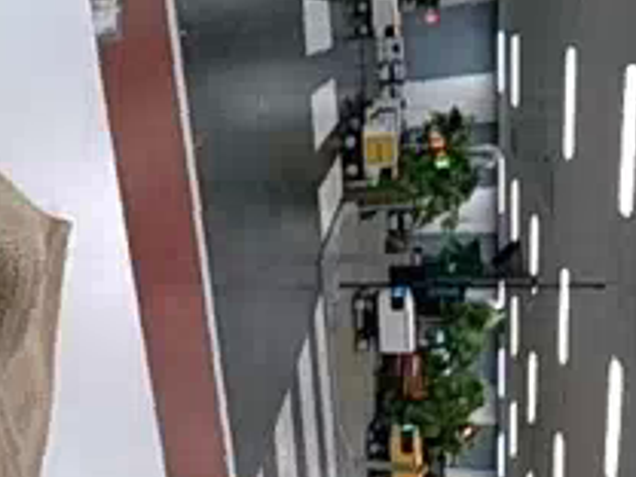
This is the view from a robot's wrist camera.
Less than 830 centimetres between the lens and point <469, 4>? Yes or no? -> No.
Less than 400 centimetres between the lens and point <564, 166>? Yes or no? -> No.
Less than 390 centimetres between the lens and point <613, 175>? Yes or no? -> No.
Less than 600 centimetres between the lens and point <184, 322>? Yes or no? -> Yes.
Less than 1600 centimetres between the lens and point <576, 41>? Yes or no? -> Yes.
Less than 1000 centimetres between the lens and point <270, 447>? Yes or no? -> Yes.
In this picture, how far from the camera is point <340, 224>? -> 797 centimetres.
